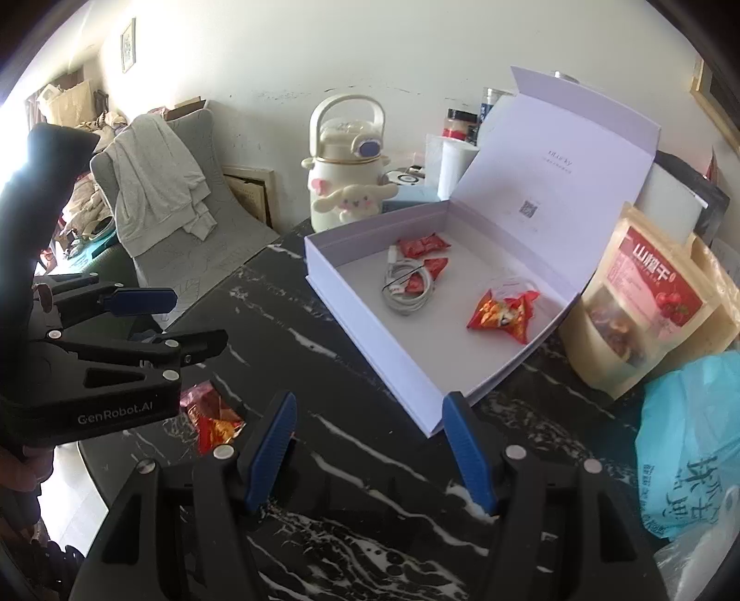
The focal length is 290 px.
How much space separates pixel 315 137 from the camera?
0.254 m

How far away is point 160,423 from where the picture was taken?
0.192 metres

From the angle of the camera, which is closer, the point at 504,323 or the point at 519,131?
the point at 504,323

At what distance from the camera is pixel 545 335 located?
0.241 metres

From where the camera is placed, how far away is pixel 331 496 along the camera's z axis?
0.173 meters

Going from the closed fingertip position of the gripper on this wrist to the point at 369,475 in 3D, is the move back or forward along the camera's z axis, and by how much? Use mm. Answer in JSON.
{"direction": "forward", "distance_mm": 57}

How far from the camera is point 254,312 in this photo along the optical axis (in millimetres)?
282

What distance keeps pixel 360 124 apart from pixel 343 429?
1.003 ft

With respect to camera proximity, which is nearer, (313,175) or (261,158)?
(313,175)

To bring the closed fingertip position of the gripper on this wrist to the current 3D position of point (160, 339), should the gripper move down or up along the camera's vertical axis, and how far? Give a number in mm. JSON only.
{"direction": "up", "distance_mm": 28}

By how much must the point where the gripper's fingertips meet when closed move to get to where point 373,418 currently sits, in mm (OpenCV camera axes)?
(3, 41, 87)

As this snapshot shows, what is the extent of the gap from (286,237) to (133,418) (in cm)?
34.3

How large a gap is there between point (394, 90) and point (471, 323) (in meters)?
0.528

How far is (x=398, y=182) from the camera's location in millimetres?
469

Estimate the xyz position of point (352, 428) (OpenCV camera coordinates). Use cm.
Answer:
(-1.3, 8.4, 20.9)

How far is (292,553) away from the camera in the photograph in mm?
142

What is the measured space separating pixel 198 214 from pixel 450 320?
798 millimetres

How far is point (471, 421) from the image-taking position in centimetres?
9.1

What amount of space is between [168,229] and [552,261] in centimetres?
88.7

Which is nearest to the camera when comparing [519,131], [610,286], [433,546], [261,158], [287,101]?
[433,546]

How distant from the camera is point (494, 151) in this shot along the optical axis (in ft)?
1.001

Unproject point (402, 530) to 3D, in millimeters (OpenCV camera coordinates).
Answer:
(24, 147, 158)

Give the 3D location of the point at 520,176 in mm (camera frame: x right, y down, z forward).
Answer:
(188, -178, 285)

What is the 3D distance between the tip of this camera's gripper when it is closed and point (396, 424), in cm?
9.8

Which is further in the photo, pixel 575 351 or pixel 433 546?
pixel 575 351

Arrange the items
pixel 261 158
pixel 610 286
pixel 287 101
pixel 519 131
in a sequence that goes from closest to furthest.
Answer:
pixel 610 286 → pixel 519 131 → pixel 287 101 → pixel 261 158

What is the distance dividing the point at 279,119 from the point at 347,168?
0.589 metres
